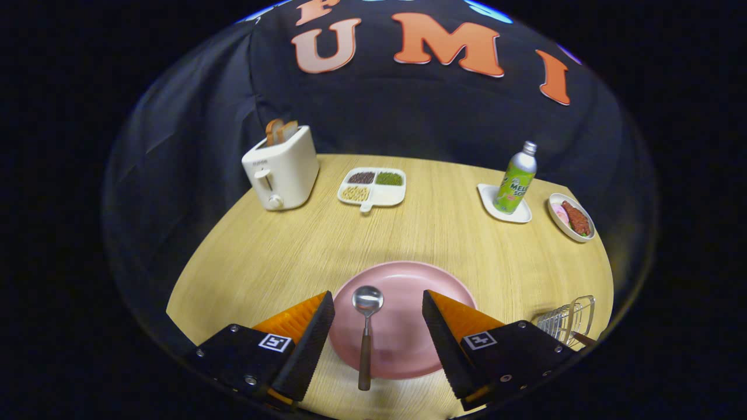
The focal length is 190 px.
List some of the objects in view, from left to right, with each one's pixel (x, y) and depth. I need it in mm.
- bread slice: [272, 129], 342 mm
- white toaster: [283, 175], 344 mm
- metal spoon: [367, 300], 244 mm
- white divided dish: [378, 195], 438 mm
- pink plate: [403, 347], 196 mm
- white divided dish: [488, 192], 456 mm
- green bottle: [521, 170], 300 mm

